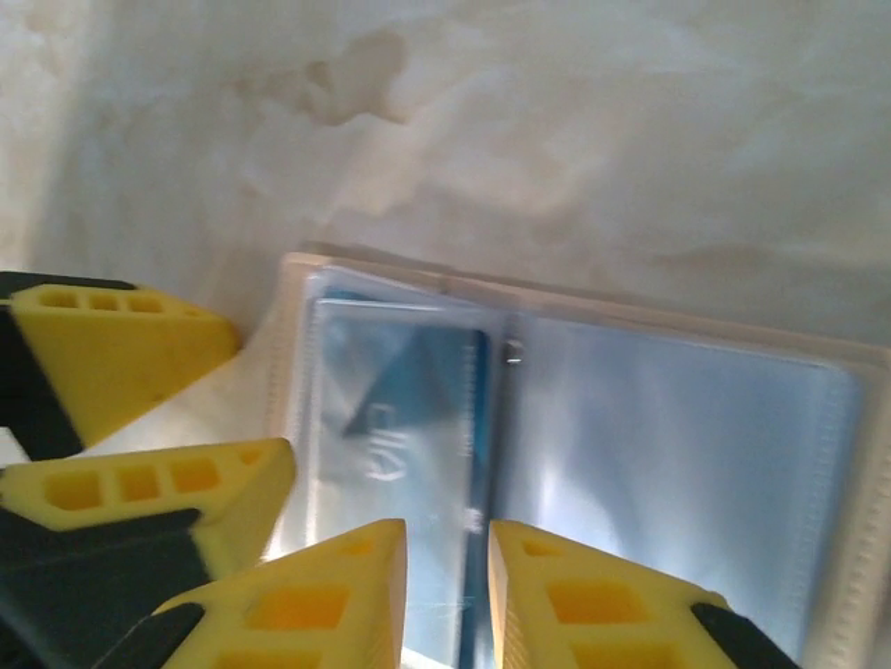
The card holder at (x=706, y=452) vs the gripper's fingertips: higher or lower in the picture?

In the picture, the card holder at (x=706, y=452) appears higher than the gripper's fingertips.

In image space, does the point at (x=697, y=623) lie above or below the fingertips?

In the 2D image, the point at (x=697, y=623) is below the fingertips.

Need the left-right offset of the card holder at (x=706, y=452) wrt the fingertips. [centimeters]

Just about 5.4 centimeters to the right.

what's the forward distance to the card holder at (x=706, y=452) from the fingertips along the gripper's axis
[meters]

Roughly 0.023 meters.

